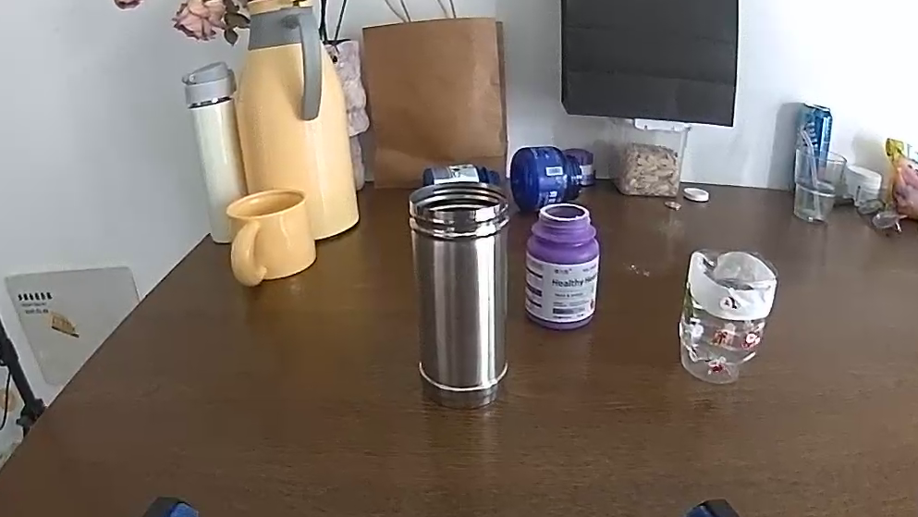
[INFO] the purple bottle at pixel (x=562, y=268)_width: 6.4 cm
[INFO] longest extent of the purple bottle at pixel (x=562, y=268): 11.0 cm
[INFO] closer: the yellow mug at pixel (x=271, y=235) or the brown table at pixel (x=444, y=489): the brown table
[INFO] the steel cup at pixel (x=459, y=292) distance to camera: 35.9 cm
